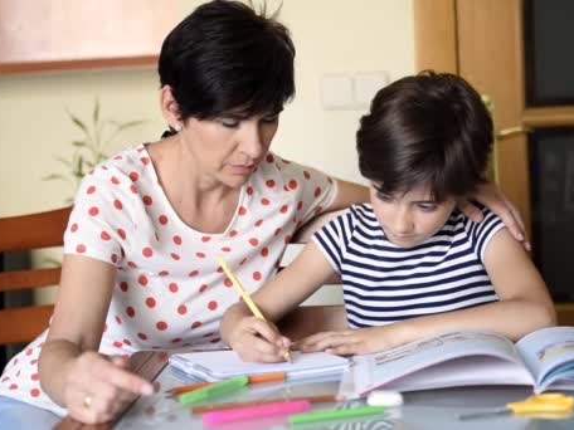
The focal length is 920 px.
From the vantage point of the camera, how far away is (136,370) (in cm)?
113

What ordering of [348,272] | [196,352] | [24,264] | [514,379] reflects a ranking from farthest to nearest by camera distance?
[24,264] → [348,272] → [196,352] → [514,379]

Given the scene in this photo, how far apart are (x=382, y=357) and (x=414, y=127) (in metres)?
0.39

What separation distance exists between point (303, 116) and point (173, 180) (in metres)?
1.08

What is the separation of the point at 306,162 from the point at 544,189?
2.26 ft

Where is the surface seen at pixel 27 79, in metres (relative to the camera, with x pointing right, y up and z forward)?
(-0.89, 0.46, 3.15)

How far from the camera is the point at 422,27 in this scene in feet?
8.26

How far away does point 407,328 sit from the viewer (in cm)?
116

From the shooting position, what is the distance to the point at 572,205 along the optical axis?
8.65 ft

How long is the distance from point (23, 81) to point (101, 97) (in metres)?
0.29

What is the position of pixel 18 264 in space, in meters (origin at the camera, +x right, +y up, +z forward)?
(-0.88, -0.16, 3.03)

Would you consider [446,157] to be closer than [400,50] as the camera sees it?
Yes

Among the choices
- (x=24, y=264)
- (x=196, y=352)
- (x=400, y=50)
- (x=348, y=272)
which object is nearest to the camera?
(x=196, y=352)

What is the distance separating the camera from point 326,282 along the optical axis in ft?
4.98

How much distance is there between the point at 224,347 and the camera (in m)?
1.47

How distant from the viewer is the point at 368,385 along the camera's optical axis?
0.92 m

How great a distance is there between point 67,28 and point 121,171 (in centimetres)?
142

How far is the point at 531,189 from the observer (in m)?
2.63

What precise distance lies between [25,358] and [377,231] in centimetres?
60

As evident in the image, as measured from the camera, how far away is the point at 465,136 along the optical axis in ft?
4.32

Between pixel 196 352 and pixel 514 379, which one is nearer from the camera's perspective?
pixel 514 379

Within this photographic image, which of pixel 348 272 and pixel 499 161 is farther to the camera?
pixel 499 161

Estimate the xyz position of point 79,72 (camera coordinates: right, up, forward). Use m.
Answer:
(-0.69, 0.48, 3.07)
